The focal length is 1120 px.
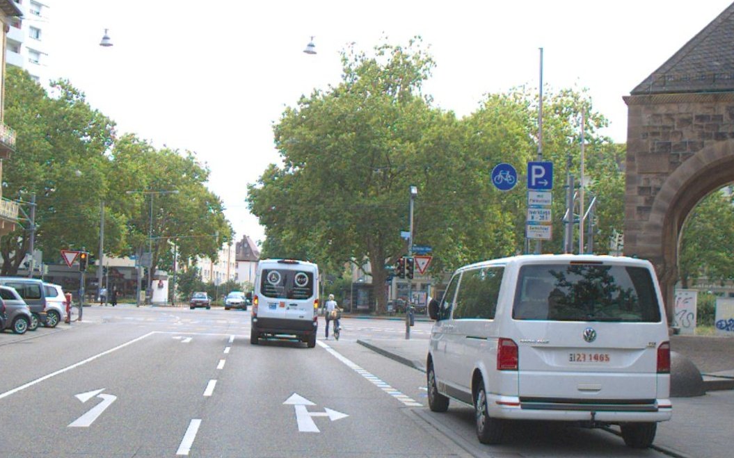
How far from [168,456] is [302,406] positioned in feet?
16.5

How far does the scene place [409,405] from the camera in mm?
16196

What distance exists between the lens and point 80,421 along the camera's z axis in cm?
1285

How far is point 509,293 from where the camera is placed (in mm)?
11661

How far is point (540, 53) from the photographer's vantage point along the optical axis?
30.7 meters

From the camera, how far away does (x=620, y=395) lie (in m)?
11.4

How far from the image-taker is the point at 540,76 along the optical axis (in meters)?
30.7

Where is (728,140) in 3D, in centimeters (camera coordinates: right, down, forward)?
(952, -220, 3070)

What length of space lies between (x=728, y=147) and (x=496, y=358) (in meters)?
20.9

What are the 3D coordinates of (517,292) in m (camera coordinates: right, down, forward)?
(1.53, 0.63, 11.61)

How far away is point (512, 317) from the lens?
11.5 m

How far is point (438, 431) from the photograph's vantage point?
1305cm

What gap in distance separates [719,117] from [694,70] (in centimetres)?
158

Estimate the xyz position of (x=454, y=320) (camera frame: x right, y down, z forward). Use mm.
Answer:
(1105, 1110, 14293)

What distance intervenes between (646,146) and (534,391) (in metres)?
21.1

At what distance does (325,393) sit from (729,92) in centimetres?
1729

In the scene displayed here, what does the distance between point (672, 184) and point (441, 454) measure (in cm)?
2117

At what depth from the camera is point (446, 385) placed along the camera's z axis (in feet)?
48.4
